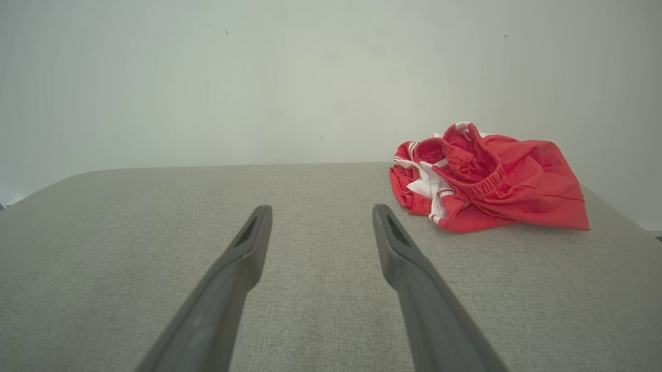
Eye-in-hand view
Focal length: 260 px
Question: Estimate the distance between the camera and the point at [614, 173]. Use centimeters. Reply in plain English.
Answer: Depth: 54.9 centimetres.

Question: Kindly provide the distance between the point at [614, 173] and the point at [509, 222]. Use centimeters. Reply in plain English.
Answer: I get 52.9 centimetres.

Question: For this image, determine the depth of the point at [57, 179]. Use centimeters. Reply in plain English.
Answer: I'd say 75.6 centimetres.

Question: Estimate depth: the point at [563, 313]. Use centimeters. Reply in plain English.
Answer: Maybe 19.2 centimetres.

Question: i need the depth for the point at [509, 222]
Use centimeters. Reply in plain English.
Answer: 27.6 centimetres.

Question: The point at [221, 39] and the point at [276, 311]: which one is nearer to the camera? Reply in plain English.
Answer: The point at [276, 311] is closer.

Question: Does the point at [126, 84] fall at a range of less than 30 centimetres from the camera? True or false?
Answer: False.

